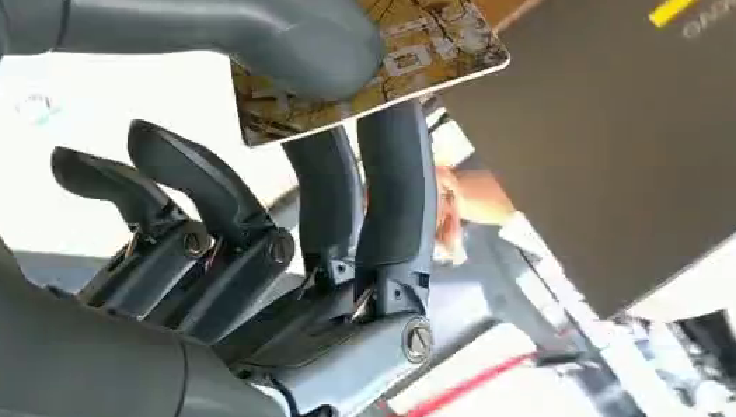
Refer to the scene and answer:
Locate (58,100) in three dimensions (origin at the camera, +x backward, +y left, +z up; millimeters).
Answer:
(-295, 150, 52)

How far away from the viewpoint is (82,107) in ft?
1.012

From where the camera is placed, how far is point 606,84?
1.319 feet

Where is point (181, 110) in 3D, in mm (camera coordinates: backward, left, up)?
(-366, 112, 59)

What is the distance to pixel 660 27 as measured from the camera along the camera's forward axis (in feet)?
1.293

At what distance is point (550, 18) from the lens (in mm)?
447

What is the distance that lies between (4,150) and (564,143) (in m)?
0.331

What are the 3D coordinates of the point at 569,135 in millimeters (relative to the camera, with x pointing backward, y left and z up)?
(-405, -135, 49)

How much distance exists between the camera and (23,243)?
0.392 m

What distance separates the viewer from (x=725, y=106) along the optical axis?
35.4 cm

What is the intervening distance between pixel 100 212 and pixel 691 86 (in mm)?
390

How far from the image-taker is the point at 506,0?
0.231m

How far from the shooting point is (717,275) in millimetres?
830

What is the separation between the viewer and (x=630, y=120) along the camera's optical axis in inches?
15.13

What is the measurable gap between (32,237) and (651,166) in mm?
393

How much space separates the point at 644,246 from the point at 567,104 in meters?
0.114
